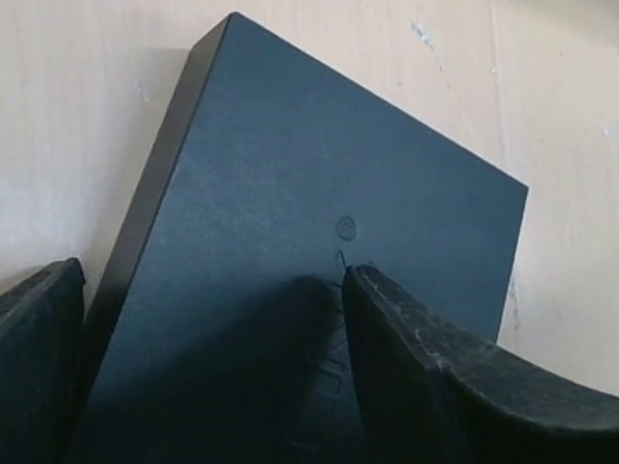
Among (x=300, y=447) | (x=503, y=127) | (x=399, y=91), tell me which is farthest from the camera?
(x=503, y=127)

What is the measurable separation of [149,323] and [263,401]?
3.1cm

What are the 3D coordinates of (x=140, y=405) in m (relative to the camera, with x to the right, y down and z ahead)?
(-0.033, 0.034, 0.128)

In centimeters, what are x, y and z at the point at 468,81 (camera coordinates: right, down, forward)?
(5.1, -4.9, 22.0)

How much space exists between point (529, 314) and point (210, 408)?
0.416 ft

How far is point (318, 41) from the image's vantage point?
0.190 m

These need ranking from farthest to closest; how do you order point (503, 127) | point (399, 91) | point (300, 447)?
point (503, 127)
point (399, 91)
point (300, 447)

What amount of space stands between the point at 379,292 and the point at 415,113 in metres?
0.095

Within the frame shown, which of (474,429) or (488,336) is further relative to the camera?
(488,336)

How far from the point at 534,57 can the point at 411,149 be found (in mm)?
96

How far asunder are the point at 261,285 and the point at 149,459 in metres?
0.042

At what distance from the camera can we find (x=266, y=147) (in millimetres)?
146

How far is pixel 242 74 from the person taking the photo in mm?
144

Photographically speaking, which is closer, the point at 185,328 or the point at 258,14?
the point at 185,328

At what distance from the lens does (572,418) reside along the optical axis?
6.8 centimetres

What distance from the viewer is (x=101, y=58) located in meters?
0.156

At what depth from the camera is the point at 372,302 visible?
0.125m

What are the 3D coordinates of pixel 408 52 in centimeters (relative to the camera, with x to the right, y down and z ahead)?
(3.0, -5.6, 20.8)

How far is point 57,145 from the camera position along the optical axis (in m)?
0.149

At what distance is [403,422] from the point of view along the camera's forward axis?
10.6 cm

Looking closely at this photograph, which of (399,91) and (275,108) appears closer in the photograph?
(275,108)

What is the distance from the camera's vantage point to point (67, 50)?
0.152 m

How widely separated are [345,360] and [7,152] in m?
0.090
